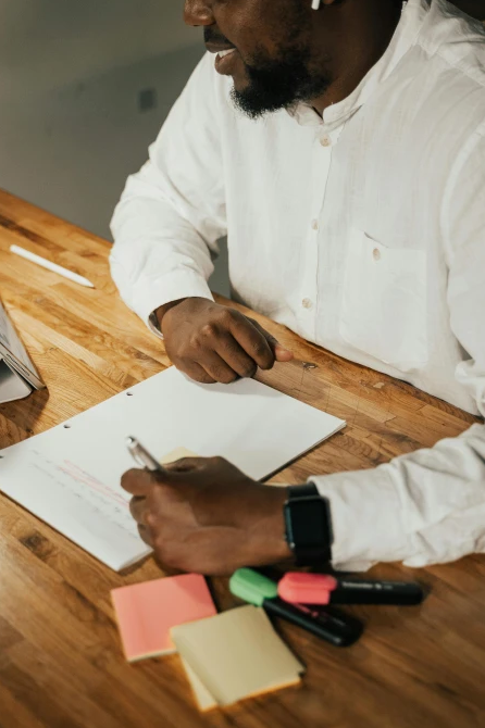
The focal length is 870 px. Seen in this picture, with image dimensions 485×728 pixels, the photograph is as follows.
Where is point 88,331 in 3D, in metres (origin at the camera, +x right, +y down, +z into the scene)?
(-0.23, -0.05, 1.32)

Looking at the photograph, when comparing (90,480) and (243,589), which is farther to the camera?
(90,480)

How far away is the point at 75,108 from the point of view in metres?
3.03

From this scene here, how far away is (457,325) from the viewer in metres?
1.05

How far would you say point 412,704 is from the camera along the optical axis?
71 centimetres

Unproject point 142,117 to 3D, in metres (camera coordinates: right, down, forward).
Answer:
(-0.37, -0.92, 3.22)

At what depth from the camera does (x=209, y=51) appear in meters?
1.34

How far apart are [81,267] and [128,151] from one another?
72.4 inches

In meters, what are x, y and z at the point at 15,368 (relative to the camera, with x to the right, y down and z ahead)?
(-0.29, 0.01, 1.12)

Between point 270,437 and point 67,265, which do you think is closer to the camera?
point 270,437

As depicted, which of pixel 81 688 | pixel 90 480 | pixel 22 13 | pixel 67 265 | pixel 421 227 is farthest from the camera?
pixel 22 13

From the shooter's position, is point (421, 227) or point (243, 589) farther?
point (421, 227)

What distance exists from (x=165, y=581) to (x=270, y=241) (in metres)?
0.74

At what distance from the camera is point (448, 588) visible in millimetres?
826

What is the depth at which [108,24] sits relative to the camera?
3003 mm

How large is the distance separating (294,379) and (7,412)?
1.25ft

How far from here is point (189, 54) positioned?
10.8 ft

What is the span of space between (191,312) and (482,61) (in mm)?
511

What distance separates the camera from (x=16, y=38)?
2.81 m

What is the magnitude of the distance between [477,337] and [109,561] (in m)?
0.48

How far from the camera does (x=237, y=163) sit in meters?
1.45

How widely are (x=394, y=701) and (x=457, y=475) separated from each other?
0.24 metres

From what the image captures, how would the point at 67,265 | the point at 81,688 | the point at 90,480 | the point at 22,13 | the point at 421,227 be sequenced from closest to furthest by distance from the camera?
the point at 81,688
the point at 90,480
the point at 421,227
the point at 67,265
the point at 22,13
